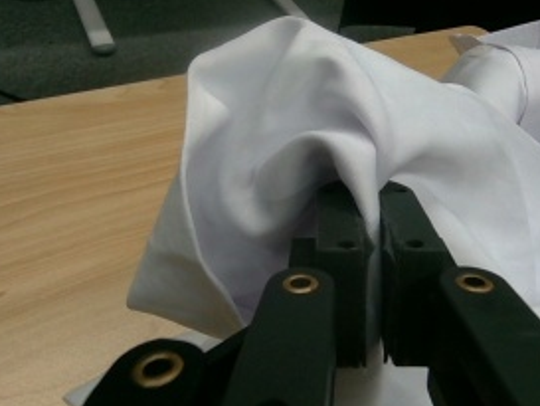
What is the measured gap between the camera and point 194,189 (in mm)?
110

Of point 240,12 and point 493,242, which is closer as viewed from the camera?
point 493,242

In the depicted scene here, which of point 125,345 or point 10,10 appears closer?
point 125,345

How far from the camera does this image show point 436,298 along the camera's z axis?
0.072 meters

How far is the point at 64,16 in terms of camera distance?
1545mm

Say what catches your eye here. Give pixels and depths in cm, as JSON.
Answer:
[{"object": "white fabric", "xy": [374, 187], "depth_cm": 9.2}]

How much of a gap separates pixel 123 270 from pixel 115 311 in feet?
0.097

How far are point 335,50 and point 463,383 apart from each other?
0.240 ft

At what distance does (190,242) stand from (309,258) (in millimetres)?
33

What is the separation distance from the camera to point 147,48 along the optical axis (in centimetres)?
149.0

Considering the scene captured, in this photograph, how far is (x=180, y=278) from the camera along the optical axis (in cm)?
11.7

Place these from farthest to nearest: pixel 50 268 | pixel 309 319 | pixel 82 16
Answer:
1. pixel 82 16
2. pixel 50 268
3. pixel 309 319

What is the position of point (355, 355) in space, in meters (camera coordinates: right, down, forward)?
(0.016, 0.028, 0.079)

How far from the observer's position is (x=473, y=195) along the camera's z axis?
0.130 meters

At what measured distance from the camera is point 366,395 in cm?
8.7

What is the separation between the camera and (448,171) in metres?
0.122

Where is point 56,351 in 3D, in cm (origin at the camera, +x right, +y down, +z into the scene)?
(-12.3, 8.6, 26.6)

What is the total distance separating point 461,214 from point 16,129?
0.361 metres
